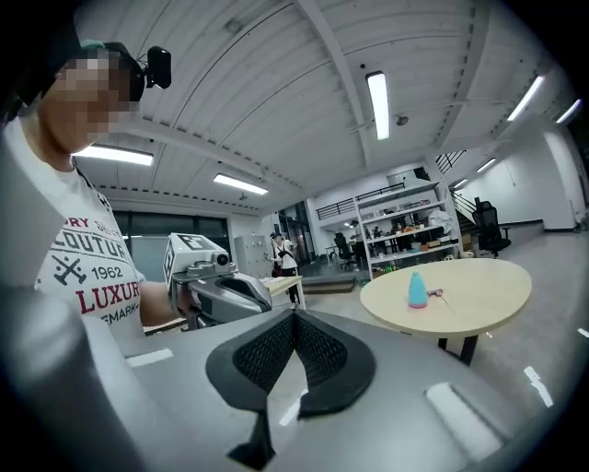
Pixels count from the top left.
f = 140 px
What's the z-distance of pixel (271, 171) from the camera in meters?
Approximately 2.75 metres.

What's the z-distance of pixel (362, 155) from the camera in meters?
Approximately 2.65 metres.

What's the z-distance of pixel (252, 239) from the camera in meters?
Approximately 3.86 metres.

What's the z-distance of pixel (268, 176) from the camera in meters?
Approximately 2.72 metres.

What's the z-distance of pixel (265, 111) from the camera in meters?
Approximately 1.37 metres.

What's the z-distance of pixel (329, 291) from the camera in meters?
Approximately 3.07 metres.

I need to know if pixel (263, 128) is closer than 3 metres to the camera. Answer yes or no.
Yes.

